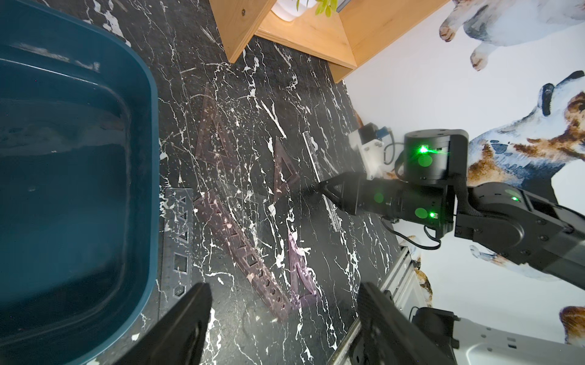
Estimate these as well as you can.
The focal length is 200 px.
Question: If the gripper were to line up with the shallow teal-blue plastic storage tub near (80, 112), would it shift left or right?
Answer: Left.

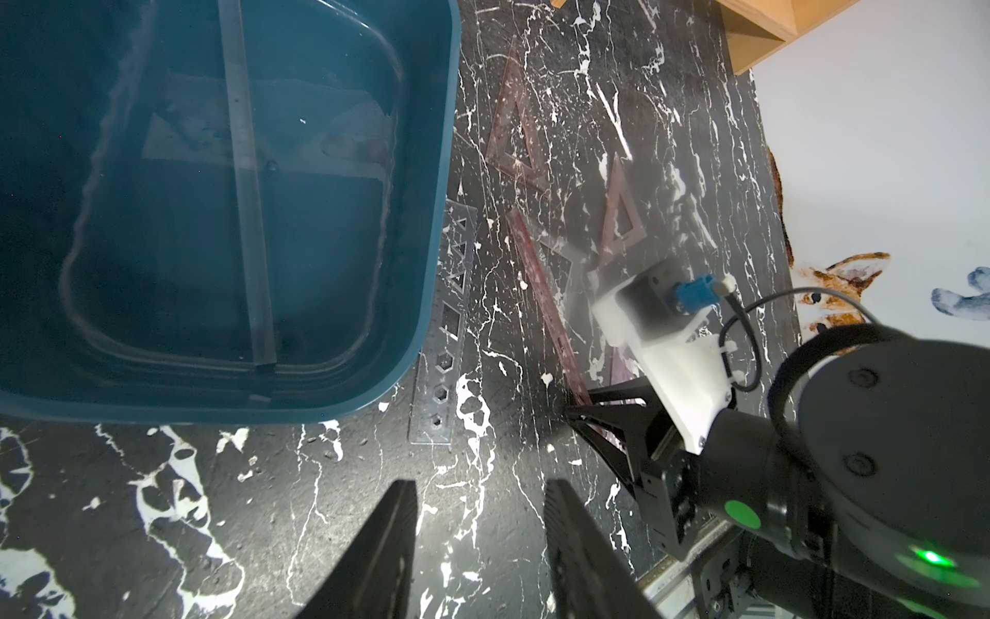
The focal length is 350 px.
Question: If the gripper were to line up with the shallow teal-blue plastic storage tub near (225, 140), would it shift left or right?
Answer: Left.

